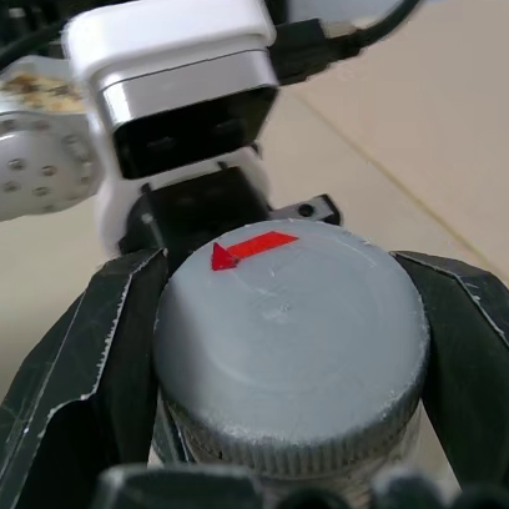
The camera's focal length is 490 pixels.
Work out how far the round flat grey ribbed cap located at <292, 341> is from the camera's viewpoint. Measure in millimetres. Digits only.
80

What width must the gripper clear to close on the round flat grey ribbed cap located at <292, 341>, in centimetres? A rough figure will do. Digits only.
4

